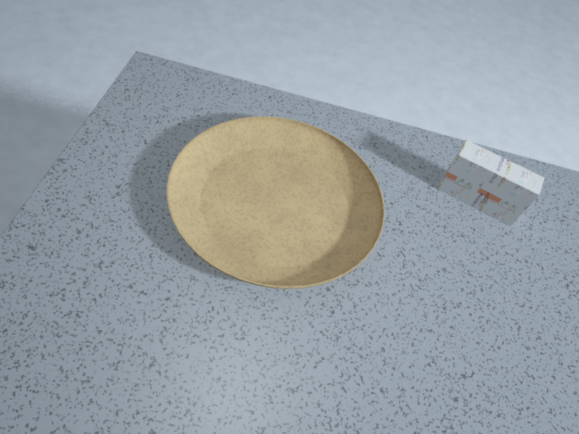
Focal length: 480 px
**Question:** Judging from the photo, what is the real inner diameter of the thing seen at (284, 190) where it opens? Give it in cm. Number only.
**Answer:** 26.7

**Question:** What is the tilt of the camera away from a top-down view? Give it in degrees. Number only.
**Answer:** 38

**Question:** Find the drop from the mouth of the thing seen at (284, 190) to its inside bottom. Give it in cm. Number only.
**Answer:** 2.3

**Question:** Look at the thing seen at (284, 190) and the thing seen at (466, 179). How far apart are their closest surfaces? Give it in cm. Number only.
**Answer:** 10.2

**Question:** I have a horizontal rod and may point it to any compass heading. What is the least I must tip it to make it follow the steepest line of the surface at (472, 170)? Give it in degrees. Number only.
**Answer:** 90

